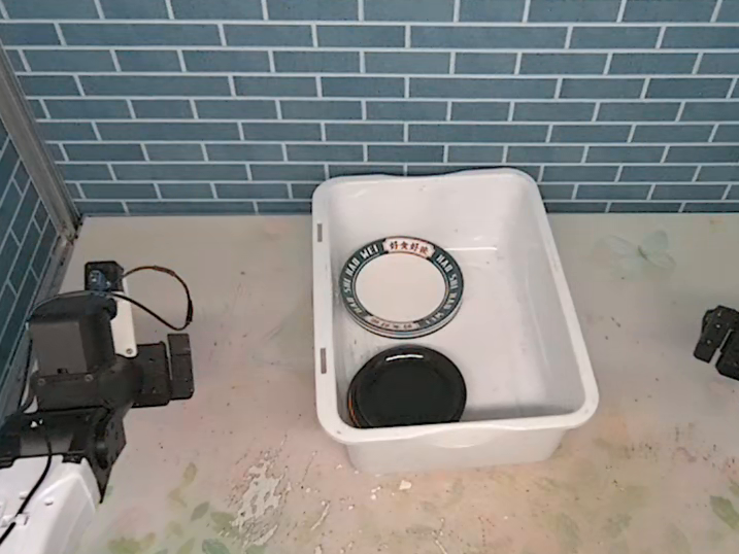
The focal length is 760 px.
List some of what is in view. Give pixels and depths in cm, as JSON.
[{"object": "green rimmed white plate", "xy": [397, 286], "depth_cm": 111.7}]
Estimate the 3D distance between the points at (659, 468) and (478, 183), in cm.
46.2
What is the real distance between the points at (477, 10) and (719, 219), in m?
0.557
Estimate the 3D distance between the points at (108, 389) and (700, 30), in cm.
85.9
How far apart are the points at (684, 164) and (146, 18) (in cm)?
82.3
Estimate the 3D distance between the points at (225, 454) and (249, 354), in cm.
15.2
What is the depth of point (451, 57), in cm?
104.0
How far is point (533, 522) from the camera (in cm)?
91.7
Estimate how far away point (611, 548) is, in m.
0.895
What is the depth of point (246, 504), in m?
0.926
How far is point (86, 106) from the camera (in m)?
1.111
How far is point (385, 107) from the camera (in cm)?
110.3
